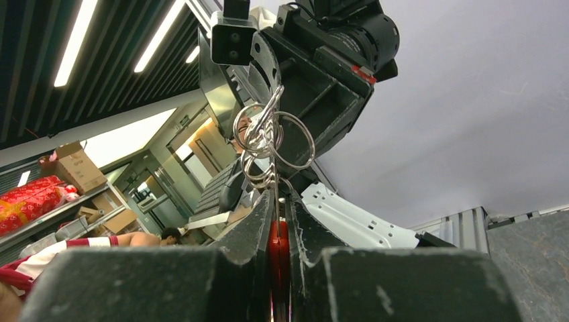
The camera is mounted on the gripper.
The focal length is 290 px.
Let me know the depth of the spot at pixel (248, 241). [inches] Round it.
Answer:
approximately 3 in
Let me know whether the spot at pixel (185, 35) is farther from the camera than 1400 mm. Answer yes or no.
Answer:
yes
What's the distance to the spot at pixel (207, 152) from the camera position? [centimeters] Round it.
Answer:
approximately 459 cm
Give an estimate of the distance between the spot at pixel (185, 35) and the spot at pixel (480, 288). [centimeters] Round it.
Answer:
approximately 391 cm
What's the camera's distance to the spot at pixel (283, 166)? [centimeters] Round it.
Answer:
approximately 18 cm
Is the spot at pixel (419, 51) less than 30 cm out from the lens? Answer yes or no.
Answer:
no
